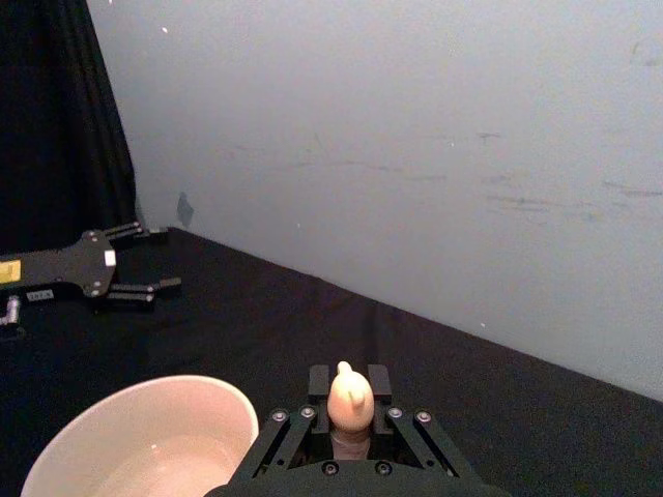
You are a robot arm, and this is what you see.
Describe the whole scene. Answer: A gripper at the bottom of the view holds a small pale object beside a whitish bowl on a black cloth surface. Another dark robot gripper reaches in from the left, in front of a black curtain. A grey wall with scuff marks fills much of the background.
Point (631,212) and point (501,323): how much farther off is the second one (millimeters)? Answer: 110
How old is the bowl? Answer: The photo doesn't show how old the bowl is.
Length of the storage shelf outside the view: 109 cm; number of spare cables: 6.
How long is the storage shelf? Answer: 109 cm
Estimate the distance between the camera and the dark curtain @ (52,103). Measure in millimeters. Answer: 839
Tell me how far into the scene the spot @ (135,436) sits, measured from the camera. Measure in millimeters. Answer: 293
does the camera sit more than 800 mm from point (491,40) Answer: No.
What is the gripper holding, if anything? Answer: A small, pale, rounded object with a knob on top.
